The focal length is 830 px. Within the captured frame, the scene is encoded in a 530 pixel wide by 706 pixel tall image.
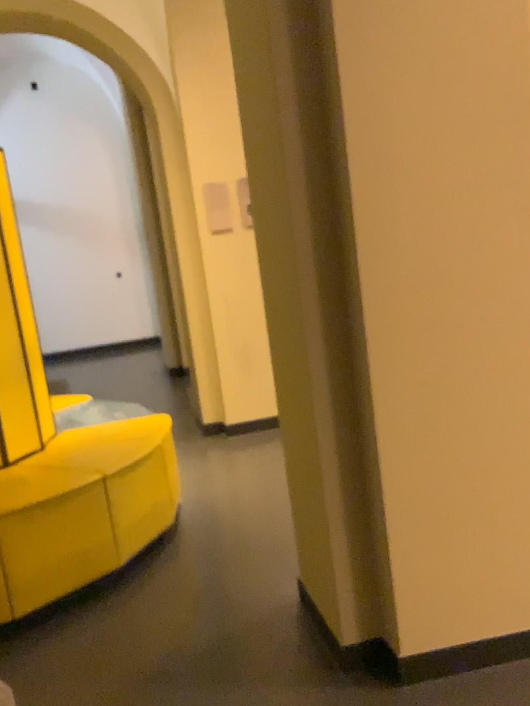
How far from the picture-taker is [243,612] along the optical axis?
3.04 m

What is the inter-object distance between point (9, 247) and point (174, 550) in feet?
5.28

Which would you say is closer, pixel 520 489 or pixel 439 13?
pixel 439 13

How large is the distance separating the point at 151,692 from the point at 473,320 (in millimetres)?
1508

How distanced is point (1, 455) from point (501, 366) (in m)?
2.36

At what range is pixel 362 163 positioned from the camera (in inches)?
88.0

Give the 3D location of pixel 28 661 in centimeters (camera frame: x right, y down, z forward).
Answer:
(-83, 108, 281)

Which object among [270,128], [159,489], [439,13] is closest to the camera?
[439,13]

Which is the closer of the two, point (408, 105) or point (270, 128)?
point (408, 105)

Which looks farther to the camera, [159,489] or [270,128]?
[159,489]

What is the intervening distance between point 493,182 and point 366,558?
1.17 metres

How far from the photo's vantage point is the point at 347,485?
8.19 ft

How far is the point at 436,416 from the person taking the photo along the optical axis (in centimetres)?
238

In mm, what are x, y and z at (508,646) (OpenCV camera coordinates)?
(746, 900, 2523)

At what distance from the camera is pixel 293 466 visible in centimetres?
288

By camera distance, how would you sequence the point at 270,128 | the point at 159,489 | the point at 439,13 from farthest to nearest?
the point at 159,489
the point at 270,128
the point at 439,13

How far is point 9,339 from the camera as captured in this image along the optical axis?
149 inches

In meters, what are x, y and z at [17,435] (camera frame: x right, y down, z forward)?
(-1.15, 0.38, 3.79)

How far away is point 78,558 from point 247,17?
2.12 metres

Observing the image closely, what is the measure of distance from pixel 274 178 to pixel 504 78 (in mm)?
674

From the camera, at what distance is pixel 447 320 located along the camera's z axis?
7.68 feet

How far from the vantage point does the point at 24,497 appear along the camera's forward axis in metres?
3.14

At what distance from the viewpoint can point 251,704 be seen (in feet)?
7.98
